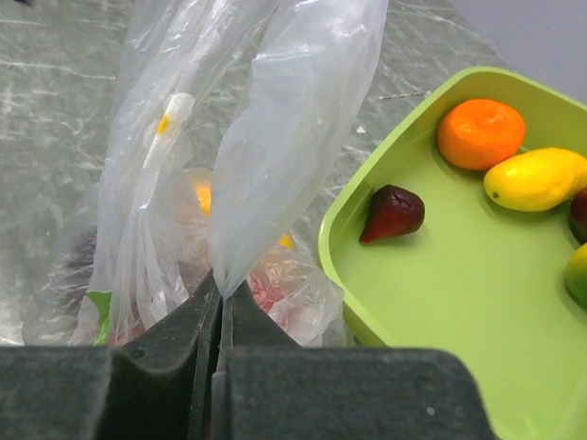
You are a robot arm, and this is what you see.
**Question:** If this camera image were flipped horizontally twice, which side of the yellow fruit at x=538, y=178 would the red fruit at x=395, y=218 be on: left or right?
A. right
B. left
**Answer:** B. left

**Question:** Which way, right or left, would I slide the gripper in a photo edit to move it toward the red fruit at x=395, y=218?
A. right
B. left
**Answer:** A. right

**Question:** Would someone who claims the orange fruit at x=482, y=128 lies left of the image centre be mistaken?
A. yes
B. no
**Answer:** A. yes

**Question:** If the camera swivels sideways, in which direction, right or left, is the yellow fruit at x=538, y=178 lost before it is ever centred?
A. right
B. left
**Answer:** B. left

**Question:** If the robot's rightward approach in the camera view was meant to end in line with the orange fruit at x=482, y=128, which error did it make, overshot or stopped short?
A. stopped short
B. overshot
**Answer:** A. stopped short

